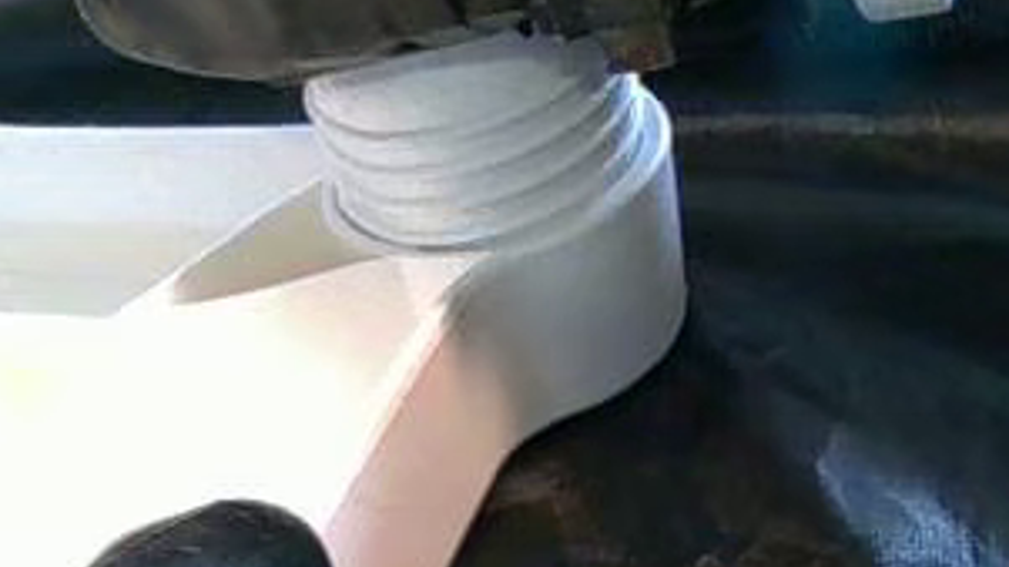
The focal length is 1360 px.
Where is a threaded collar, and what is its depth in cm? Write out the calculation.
Position in the image: (481, 172)
Opposite edges: (337, 175), (642, 110)
Size in pixels = sqrt((642 - 337)^2 + (175 - 110)^2) = 312 px
True size: about 4.5 cm
Distance from the camera = focal length * true size / size in pixels = 1360 * 4.5 / 312 = 19.6 cm
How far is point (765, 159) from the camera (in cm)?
24.2
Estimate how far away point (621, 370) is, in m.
0.209
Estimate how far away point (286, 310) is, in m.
0.185
